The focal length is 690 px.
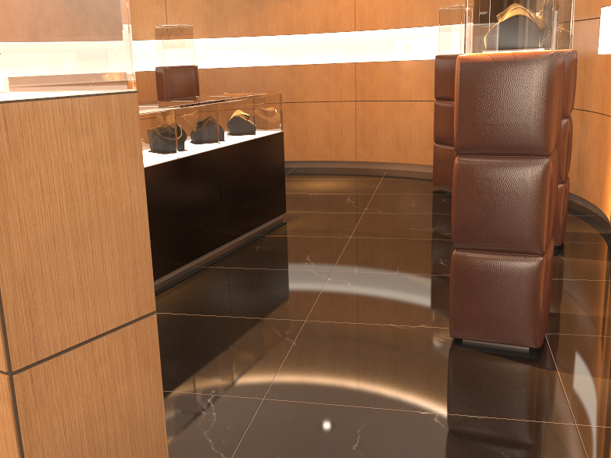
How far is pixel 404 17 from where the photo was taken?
8985mm

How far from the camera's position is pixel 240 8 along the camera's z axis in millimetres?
9519

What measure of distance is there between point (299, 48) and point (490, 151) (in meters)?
6.61

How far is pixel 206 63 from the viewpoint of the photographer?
9.62 meters

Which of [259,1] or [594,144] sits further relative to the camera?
[259,1]

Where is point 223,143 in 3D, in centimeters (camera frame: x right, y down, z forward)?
(-66, -69, 559)

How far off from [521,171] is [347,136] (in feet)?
21.1

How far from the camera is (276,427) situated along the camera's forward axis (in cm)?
291

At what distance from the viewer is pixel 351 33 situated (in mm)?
9379

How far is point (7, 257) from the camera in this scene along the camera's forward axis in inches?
50.2

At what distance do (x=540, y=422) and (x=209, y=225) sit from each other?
3158mm

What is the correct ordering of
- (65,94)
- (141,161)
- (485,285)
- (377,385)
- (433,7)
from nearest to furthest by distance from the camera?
(65,94), (141,161), (377,385), (485,285), (433,7)

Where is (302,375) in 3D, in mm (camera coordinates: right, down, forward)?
(-14, 721, 3397)

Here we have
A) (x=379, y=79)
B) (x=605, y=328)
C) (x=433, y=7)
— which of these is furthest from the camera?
(x=379, y=79)

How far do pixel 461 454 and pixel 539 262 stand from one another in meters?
1.18

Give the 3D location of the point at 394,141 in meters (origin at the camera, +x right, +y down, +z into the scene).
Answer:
(1.20, -1.18, 9.43)

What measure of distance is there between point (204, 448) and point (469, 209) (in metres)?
1.74

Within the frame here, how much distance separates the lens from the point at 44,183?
1.33m

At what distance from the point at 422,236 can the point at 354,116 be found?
398 centimetres

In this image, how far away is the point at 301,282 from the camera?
4841 mm

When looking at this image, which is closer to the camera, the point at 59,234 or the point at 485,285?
the point at 59,234

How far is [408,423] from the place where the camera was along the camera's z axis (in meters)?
2.94
